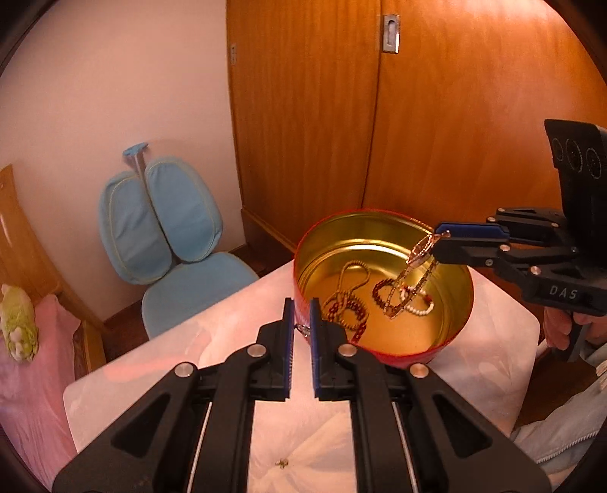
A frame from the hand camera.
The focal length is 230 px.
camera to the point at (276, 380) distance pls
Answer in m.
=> 0.068 metres, roughly.
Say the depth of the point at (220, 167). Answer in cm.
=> Somewhere near 106.8 centimetres.
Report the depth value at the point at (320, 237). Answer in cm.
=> 39.0 centimetres from the camera.
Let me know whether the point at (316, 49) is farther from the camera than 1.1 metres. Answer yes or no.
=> No.
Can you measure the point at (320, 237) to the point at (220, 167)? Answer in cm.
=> Looks like 89.5 centimetres.
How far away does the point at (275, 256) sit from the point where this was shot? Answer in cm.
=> It's 119.7 centimetres away.
